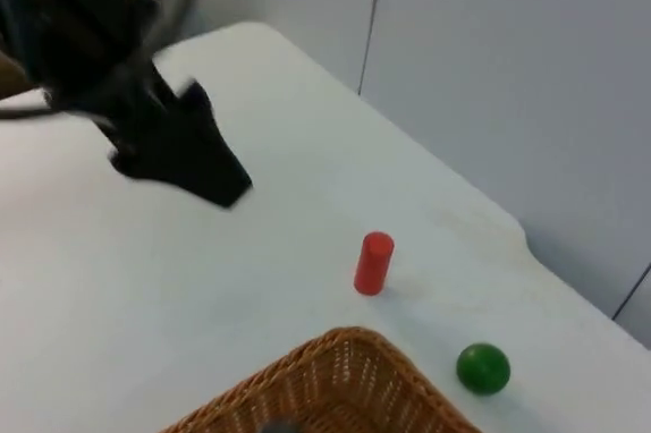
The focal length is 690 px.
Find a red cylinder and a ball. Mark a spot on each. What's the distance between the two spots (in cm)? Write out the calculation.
Red cylinder: at (377, 247), depth ≈ 64.6 cm
Ball: at (483, 365), depth ≈ 59.4 cm
Difference in the image plane ≈ 13.4 cm
Depth difference = 64.6 − 59.4 = 5.2 cm
Straight-line distance = √(difference in the image plane² + depth difference²) = √(13.4² + 5.2²) = 14.4 cm
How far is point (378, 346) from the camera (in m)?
0.563
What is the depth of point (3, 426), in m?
0.560
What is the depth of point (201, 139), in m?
0.351
